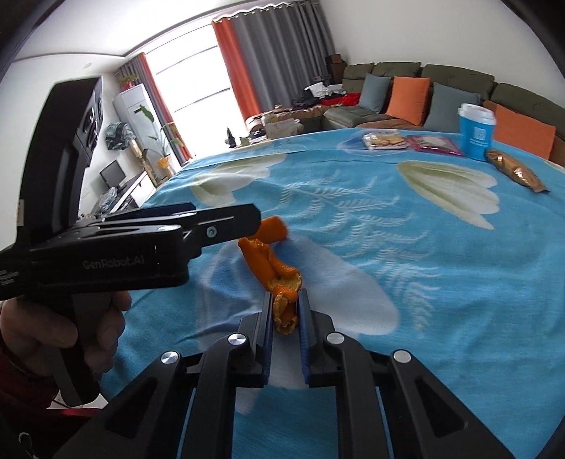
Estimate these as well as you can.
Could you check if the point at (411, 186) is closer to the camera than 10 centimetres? no
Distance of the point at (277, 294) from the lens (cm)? Around 12 centimetres.
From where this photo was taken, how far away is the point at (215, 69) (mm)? Somewhere near 2957 millimetres.
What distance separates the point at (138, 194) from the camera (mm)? The depth is 2328 millimetres.
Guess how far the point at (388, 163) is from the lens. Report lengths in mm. Approximately 236 millimetres.
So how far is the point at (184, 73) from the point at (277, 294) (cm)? roughly 431 centimetres
